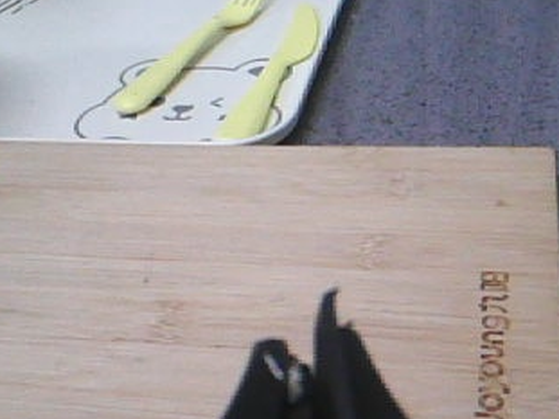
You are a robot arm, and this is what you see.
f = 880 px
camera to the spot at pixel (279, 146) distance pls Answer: I'd say 45.1 cm.
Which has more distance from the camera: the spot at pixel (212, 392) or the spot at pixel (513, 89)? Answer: That would be the spot at pixel (513, 89).
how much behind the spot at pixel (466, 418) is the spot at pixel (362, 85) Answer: My estimate is 21.0 cm.
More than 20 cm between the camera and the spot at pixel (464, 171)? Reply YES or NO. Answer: YES
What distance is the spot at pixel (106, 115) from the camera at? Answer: The depth is 48.9 cm.
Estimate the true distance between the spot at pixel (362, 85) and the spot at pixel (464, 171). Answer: Roughly 12.5 cm in a straight line.
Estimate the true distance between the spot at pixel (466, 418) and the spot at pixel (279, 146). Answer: approx 20.6 cm
